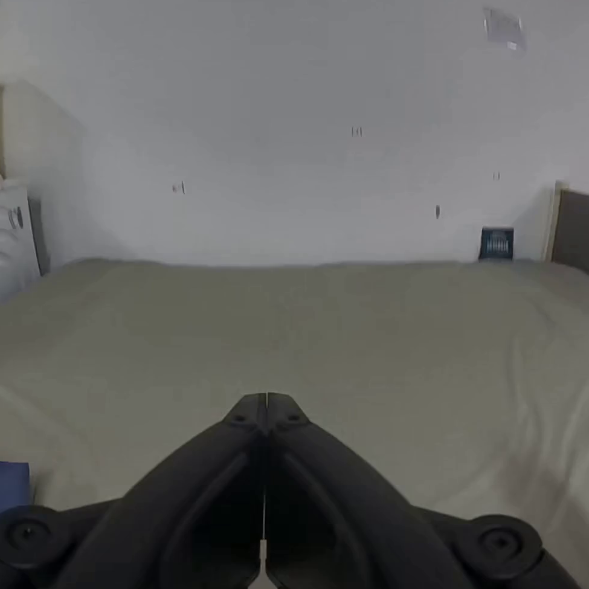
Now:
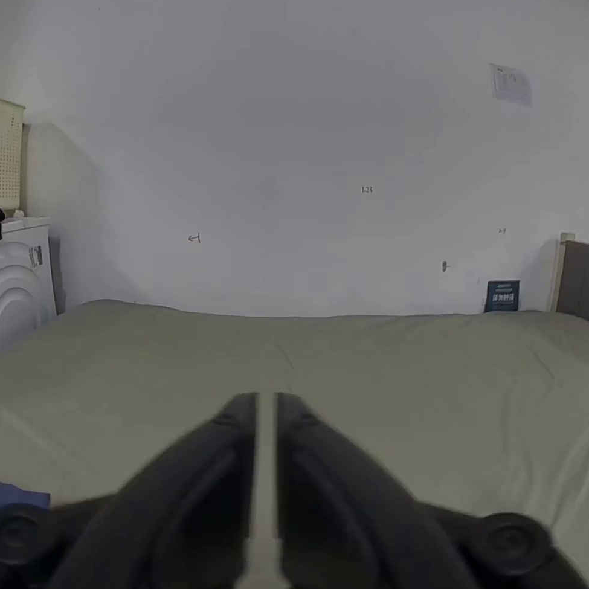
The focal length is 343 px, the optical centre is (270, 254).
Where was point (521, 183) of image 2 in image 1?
[515, 130]
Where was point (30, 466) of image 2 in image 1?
[13, 436]
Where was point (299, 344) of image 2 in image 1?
[291, 292]
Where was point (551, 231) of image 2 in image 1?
[546, 178]
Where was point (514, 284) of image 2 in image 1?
[509, 232]
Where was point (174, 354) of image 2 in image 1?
[162, 308]
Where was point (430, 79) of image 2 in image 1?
[421, 21]
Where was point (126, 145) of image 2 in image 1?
[104, 96]
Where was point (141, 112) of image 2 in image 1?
[118, 61]
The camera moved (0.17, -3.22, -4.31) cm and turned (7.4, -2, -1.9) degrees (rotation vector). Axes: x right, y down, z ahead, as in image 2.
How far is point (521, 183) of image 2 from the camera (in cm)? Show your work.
Match in image 1: (515, 130)
Lens distortion: too large to triangulate
Estimated depth ≈ 117.8 cm
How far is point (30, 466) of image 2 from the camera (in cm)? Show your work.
Match in image 1: (13, 436)
Lens distortion: too large to triangulate
Estimated depth ≈ 39.0 cm
